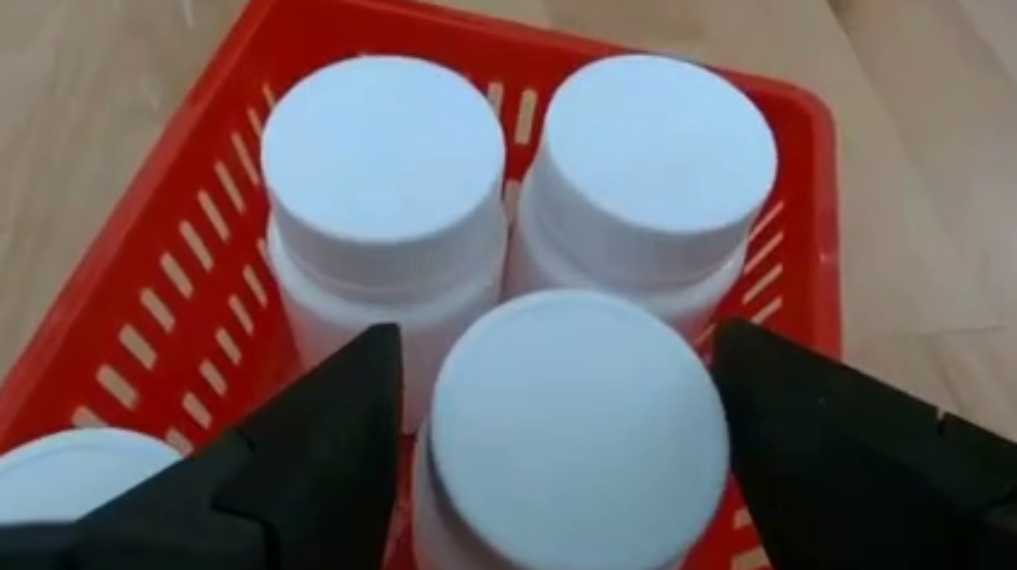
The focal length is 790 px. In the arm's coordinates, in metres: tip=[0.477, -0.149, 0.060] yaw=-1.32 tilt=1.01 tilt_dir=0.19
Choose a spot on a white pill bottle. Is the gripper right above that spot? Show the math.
White pill bottle: at (571, 443)
Going straight down, the gripper lands at: (552, 344)
Error right in the picture ≈ -0.001 m
Error up in the picture ≈ -0.018 m
Picture right, in the arm's axes = (cos(yaw), sin(yaw)) = (cos(-1.32), sin(-1.32)) = (0.248, -0.969)
Picture up, in the arm's axes = (-sin(yaw), cos(yaw)) = (0.969, 0.248)
Move = error right × picture right + error up × picture up = -0.001 × (0.248, -0.969) + (-0.018) × (0.969, 0.248) = (-0.018, -0.003) m
Goal = tip + move = (0.477, -0.149) + (-0.018, -0.003) = (0.459, -0.152) m
Distance to move = √((-0.018)² + (-0.003)²) = 0.018 m
Lined up (within 0.02 m)? 0.018 < 0.02, so yes
